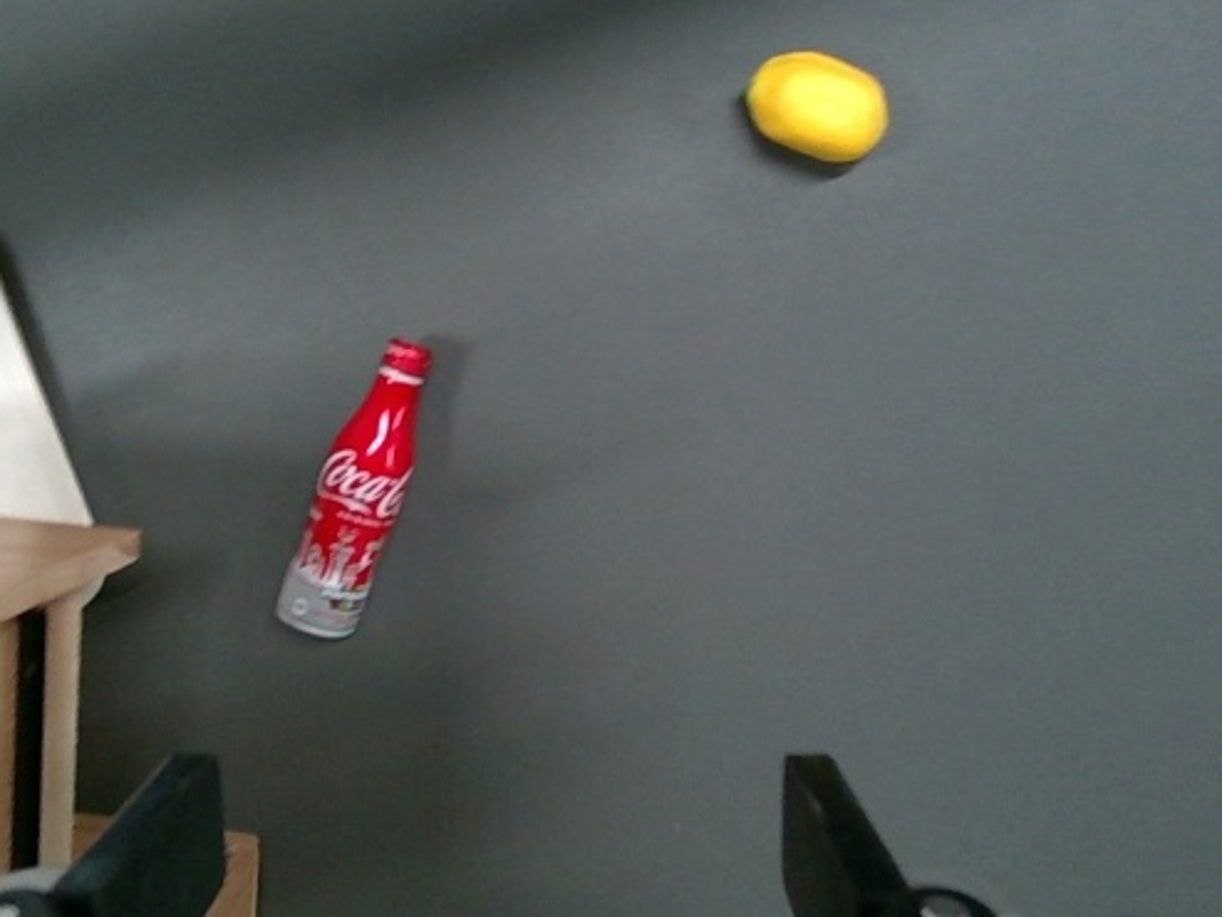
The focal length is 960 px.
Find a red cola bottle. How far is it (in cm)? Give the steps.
Location: (360, 482)
Edges: (313, 632), (409, 342)
Apparent span = sqrt((409 - 313)^2 + (632 - 342)^2) = 305 px
Real span ≈ 19.0 cm
Depth = focal length * real span / apparent span = 960 * 19.0 / 305 = 59.8 cm
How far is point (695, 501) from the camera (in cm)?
62.1
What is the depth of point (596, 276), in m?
0.603
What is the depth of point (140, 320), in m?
0.618
